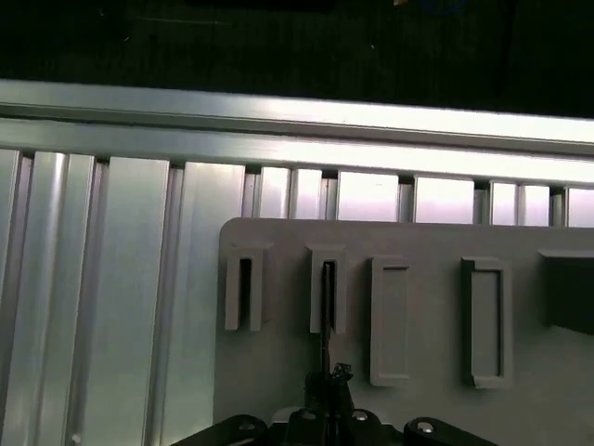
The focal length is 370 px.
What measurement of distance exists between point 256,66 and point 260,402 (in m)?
0.98

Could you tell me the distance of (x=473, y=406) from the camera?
17.7 cm

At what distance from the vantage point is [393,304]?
17.0 centimetres

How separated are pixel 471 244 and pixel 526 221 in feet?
0.11

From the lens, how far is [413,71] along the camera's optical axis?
3.309 ft

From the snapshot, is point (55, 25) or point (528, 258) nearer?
point (528, 258)

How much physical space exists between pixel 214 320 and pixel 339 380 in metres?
0.07

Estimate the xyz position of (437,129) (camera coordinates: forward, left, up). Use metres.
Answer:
(0.188, -0.073, 0.051)

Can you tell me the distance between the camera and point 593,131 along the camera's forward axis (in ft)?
0.62

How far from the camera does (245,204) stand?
7.46 inches

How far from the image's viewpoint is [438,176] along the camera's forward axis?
19.0 centimetres

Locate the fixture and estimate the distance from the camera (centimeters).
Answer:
(418, 242), 18.1 centimeters

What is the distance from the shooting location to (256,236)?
181 millimetres

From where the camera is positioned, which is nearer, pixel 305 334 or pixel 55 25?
pixel 305 334

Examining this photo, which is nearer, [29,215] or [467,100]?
[29,215]

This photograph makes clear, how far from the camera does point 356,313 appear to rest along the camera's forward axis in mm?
179

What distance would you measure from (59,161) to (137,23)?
40.57 inches

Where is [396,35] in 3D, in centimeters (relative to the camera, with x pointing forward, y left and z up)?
(101.5, -28.1, 53.4)
